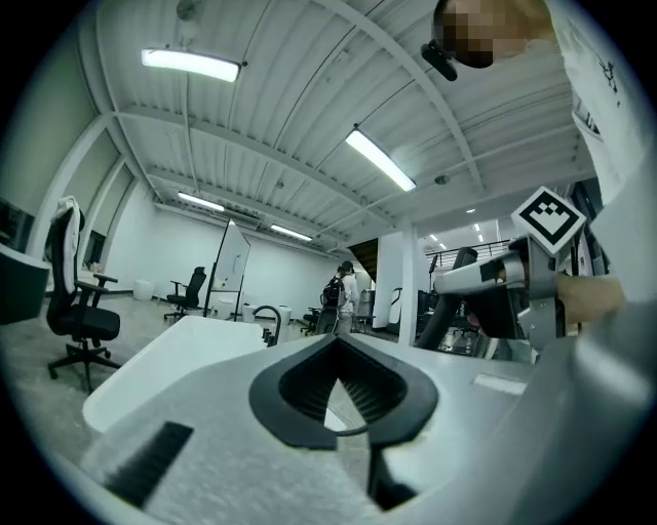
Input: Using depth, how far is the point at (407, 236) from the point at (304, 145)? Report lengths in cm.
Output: Close to 255.4 centimetres.
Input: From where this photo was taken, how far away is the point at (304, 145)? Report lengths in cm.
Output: Roughly 189.8 centimetres.
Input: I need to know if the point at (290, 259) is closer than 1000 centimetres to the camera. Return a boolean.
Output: true
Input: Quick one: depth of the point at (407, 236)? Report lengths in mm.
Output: It's 3083 millimetres away.
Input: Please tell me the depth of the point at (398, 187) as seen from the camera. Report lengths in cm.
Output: Roughly 250.6 centimetres from the viewpoint.
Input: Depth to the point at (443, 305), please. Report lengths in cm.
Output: The camera is 19.4 centimetres from the point at (443, 305).
